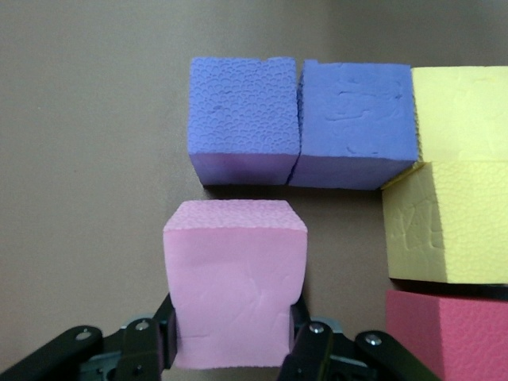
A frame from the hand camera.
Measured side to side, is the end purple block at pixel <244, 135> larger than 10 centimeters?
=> no
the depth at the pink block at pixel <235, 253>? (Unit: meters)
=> Roughly 0.124 meters from the viewpoint.
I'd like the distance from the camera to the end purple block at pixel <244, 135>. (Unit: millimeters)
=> It's 161 millimeters away.
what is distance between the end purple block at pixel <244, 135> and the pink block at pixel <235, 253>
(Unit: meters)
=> It's about 0.066 meters.
